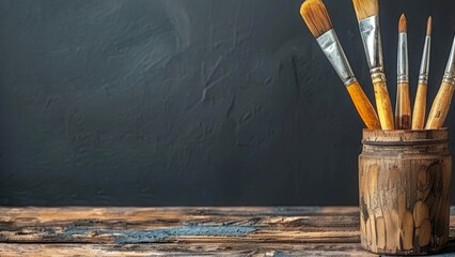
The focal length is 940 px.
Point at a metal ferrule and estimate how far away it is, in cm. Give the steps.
Location: (372, 43)
Endpoints: (369, 17), (383, 78)
Size in pixels = √((383 - 369)² + (78 - 17)²) = 63 px
Physical size ≈ 5.9 cm
Depth = focal length · physical size / size in pixels = 940 · 5.9 / 63 = 88.0 cm
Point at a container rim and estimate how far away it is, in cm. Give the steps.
Location: (404, 137)
Endpoints: (361, 139), (446, 136)
Size in pixels = √((446 - 361)² + (139 - 136)²) = 85 px
Physical size ≈ 7.7 cm
Depth = focal length · physical size / size in pixels = 940 · 7.7 / 85 = 85.2 cm
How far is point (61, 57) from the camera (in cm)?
119.8
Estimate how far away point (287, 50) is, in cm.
118.0
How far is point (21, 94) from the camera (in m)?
1.200
